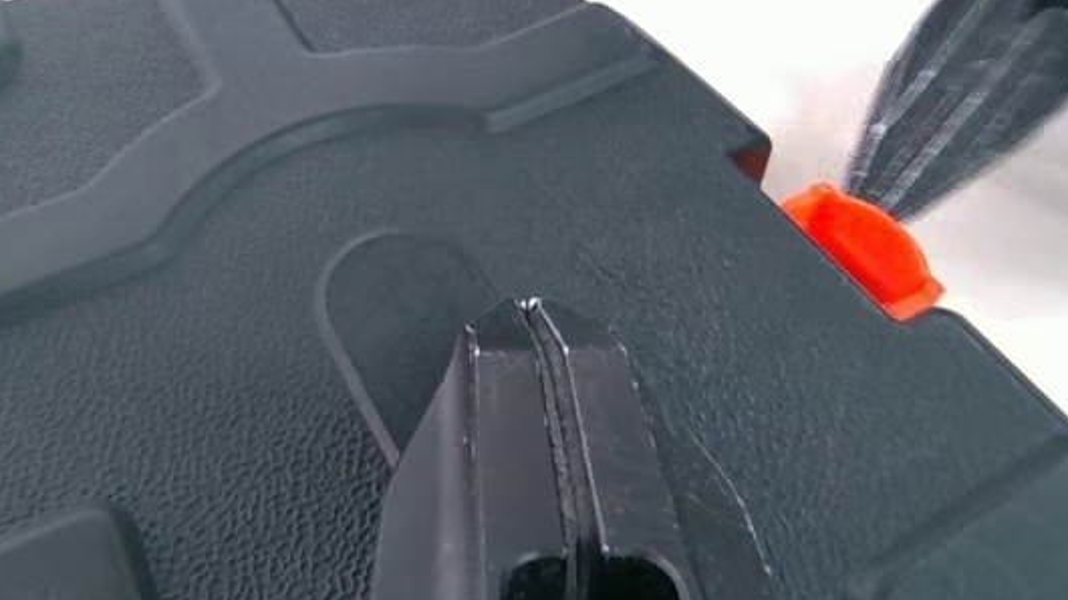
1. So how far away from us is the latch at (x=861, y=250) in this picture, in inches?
About 5.1in
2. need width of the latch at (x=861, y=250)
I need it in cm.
About 1.2cm
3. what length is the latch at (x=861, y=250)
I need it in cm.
About 2.7cm
